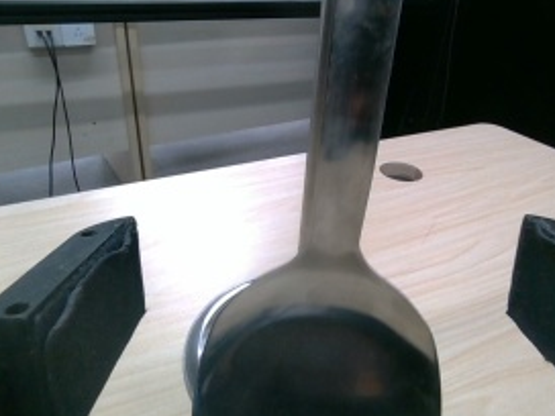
### How far does pixel (x=551, y=186) lie from the point of view of this shot?
A: 0.49 metres
B: 0.30 metres
A

### I'd like the distance from the camera to pixel (x=298, y=72).
A: 1.65 metres
B: 2.86 metres
A

### Work out how far the hanging spatula located at (x=321, y=374) is from the camera's viewpoint.
A: 0.06 metres
B: 0.03 metres
C: 0.10 metres
D: 0.16 metres
C

### Which object has the greater depth, pixel (x=227, y=41) or pixel (x=213, y=153)?
A: pixel (x=227, y=41)
B: pixel (x=213, y=153)
B

